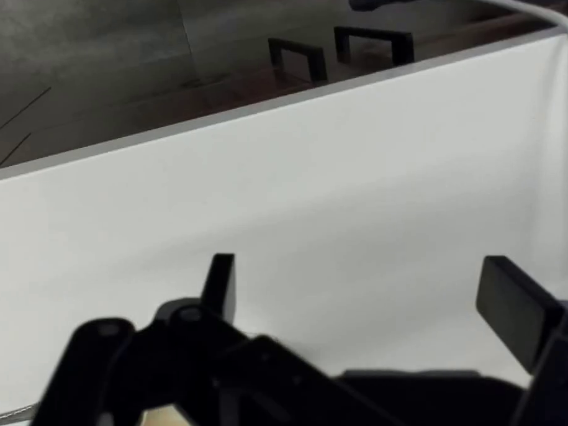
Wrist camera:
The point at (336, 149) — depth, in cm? Approximately 42.0 centimeters
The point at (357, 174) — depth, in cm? Approximately 43.8 centimeters
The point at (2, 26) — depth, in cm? Approximately 120.8 centimeters
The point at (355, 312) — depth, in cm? Approximately 51.1 centimeters
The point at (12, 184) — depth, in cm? Approximately 36.1 centimeters
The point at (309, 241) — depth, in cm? Approximately 45.6 centimeters
